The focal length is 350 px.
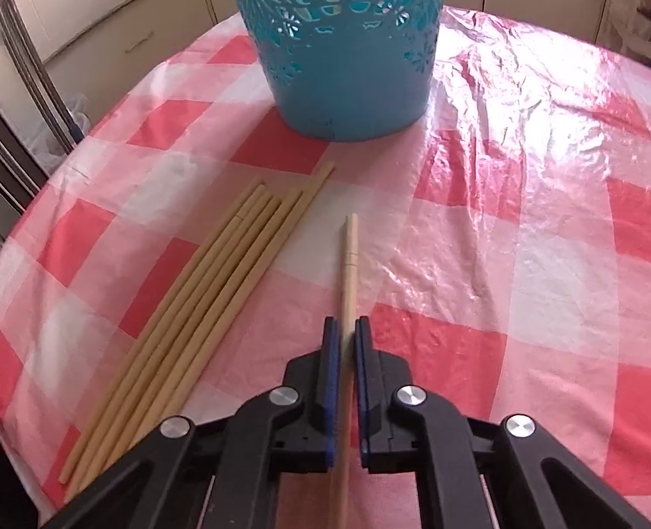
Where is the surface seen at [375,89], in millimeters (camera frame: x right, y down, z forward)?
(24, -87, 156)

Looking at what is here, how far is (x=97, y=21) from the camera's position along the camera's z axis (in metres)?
0.74

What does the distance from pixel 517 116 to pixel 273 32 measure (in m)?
0.15

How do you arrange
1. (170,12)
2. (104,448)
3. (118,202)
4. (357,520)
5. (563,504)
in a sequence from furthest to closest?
(170,12) → (118,202) → (104,448) → (357,520) → (563,504)

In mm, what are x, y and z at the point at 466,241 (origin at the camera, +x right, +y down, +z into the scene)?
(61, -9, 143)

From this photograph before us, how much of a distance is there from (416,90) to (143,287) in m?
0.18

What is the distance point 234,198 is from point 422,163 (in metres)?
0.10

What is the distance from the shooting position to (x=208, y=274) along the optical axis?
15.3cm

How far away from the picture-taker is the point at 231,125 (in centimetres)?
21.3

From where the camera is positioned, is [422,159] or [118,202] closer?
[422,159]

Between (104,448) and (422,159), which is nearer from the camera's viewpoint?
(104,448)

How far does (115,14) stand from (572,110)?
51.70 inches

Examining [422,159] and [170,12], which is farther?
[170,12]

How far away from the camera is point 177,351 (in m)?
0.14

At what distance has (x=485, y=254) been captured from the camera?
0.14m

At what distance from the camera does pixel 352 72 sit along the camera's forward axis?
5.75 inches

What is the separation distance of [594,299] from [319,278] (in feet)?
0.40

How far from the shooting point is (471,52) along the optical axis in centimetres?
22.3

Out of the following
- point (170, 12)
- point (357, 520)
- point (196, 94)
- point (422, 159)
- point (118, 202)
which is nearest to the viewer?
point (357, 520)

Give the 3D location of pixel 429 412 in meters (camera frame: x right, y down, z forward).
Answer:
(0.023, 0.034, 0.071)

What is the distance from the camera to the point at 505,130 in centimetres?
17.5

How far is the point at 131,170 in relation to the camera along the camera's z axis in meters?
0.21

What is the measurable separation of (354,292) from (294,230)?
0.04 m
